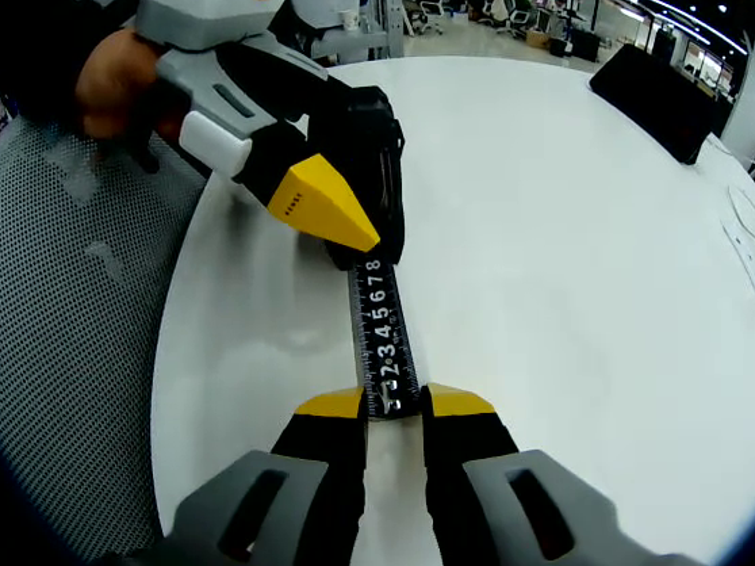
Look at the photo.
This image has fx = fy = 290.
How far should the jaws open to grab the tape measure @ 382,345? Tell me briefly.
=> Around 2.5 cm across.
